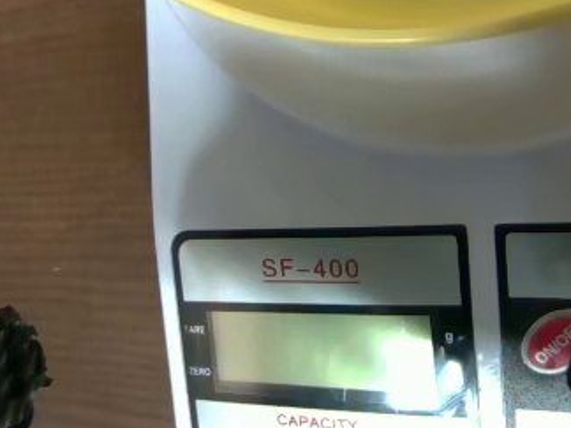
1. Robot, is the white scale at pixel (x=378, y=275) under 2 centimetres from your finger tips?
no
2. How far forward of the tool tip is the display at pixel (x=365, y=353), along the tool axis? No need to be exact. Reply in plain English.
The approach depth from the fingertips to the display at pixel (x=365, y=353) is about 2 centimetres.
